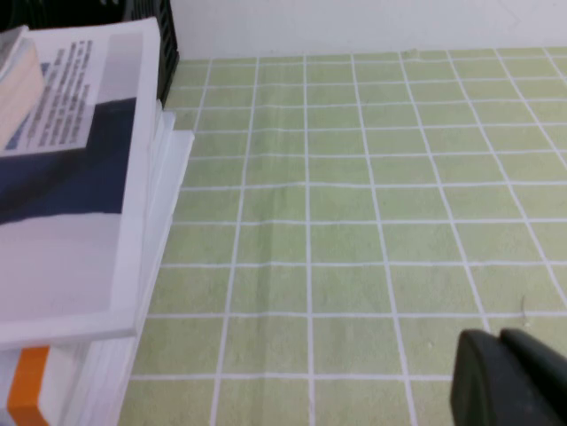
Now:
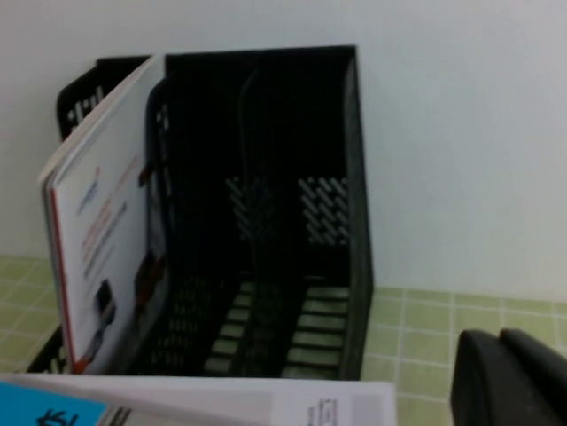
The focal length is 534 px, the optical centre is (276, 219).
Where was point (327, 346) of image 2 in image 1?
hidden
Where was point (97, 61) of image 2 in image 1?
out of view
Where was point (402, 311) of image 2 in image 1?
[207, 74]
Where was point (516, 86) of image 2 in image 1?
out of view
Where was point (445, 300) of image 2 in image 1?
[250, 62]
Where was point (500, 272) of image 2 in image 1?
[301, 27]
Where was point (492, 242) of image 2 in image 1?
out of view
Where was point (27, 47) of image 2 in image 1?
out of view
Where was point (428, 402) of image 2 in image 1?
[229, 135]
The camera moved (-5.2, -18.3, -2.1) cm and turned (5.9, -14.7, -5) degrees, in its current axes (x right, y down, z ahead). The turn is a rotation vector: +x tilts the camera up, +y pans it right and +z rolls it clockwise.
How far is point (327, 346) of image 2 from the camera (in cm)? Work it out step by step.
Match in image 1: hidden, so can't triangulate
Estimated depth ≈ 53.2 cm
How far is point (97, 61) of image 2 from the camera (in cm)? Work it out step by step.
Match in image 1: out of view, so can't triangulate
Estimated depth ≈ 53.0 cm
